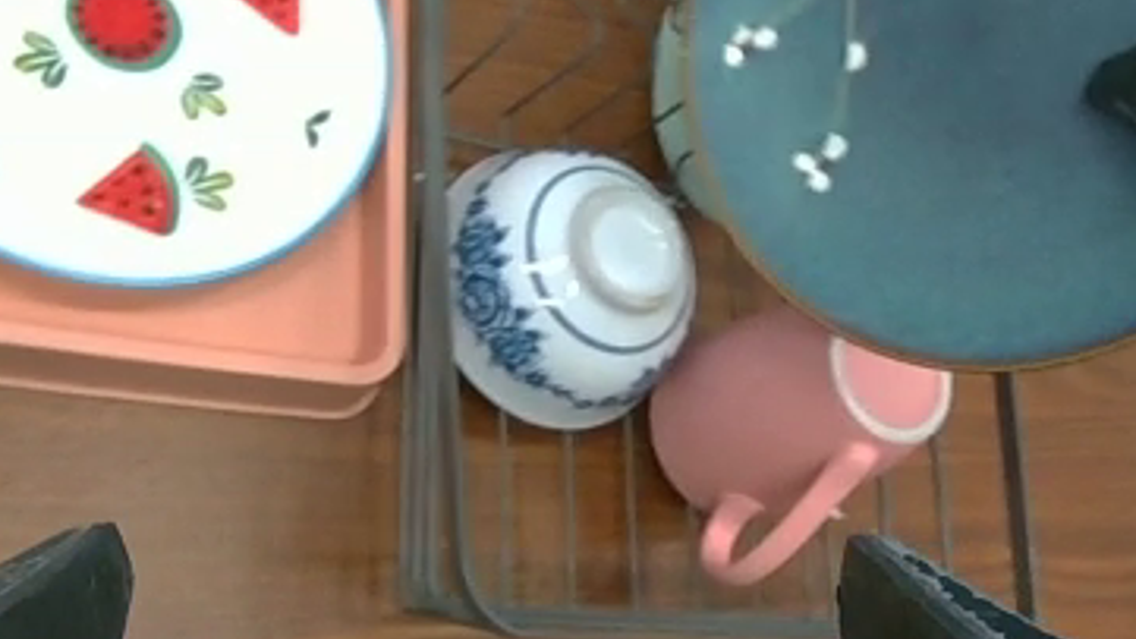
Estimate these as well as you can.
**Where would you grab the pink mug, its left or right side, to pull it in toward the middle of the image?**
left

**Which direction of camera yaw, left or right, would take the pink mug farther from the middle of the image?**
left

